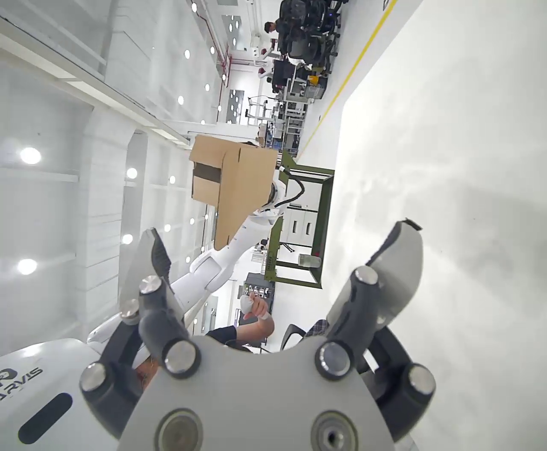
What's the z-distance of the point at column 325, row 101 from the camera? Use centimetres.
Approx. 406.2 cm
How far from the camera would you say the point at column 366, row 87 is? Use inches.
Approx. 18.1 in
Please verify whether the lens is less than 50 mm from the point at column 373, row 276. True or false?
False
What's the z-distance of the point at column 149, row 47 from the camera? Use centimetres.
Approx. 405.9 cm
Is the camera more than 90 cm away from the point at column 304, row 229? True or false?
True
